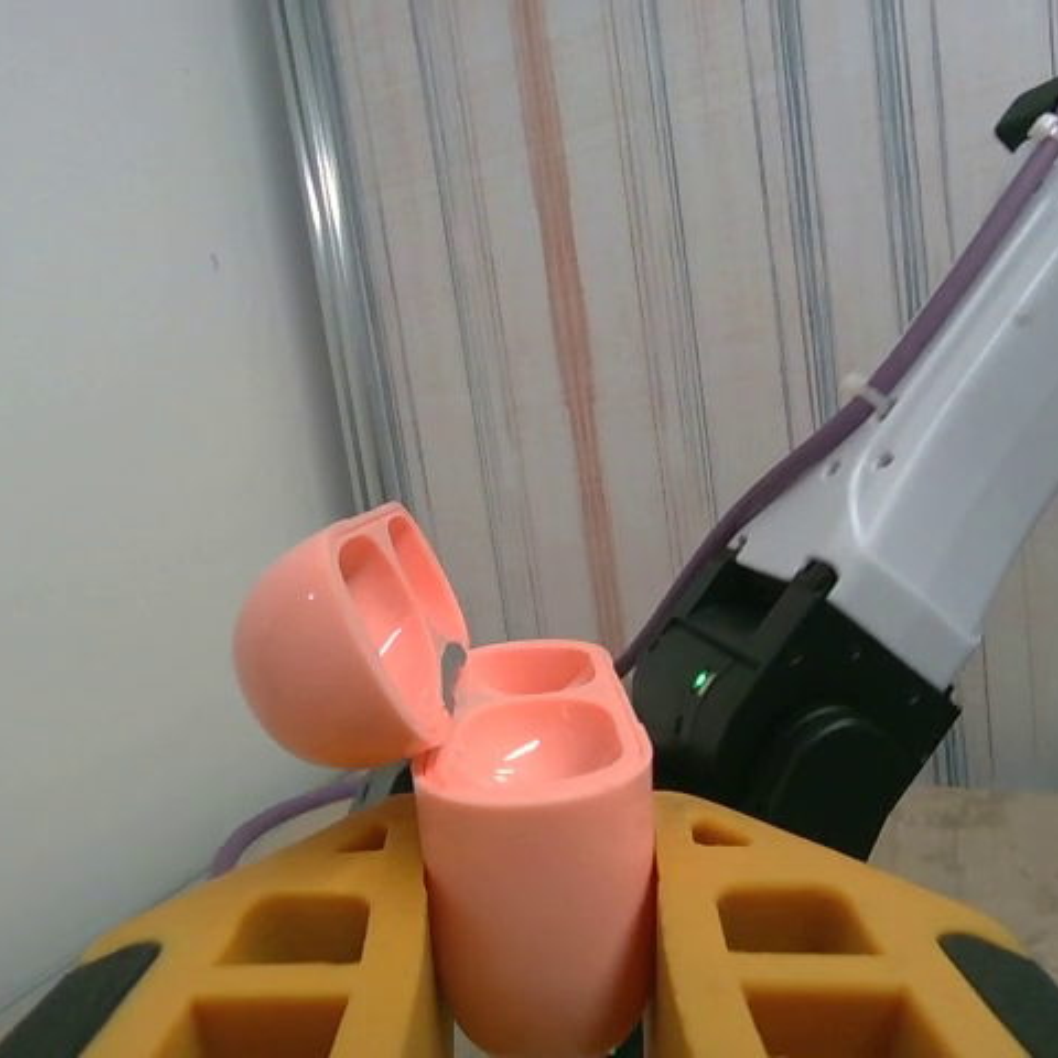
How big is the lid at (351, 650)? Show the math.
True size ~ 2.1 cm
Edge pixels: (304, 542), (399, 758)
Size in the image = sqrt((399 - 304)**2 + (758 - 542)**2) = 236 px
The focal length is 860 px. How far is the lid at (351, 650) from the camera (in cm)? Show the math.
Distance from the camera = focal length * true size / size in the image = 860 * 2.1 / 236 = 7.7 cm
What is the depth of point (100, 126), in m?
0.748
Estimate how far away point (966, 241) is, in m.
0.655
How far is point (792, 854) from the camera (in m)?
0.076
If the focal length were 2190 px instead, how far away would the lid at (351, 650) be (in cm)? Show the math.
Distance from the camera = focal length * true size / size in the image = 2190 * 2.1 / 236 = 19.5 cm
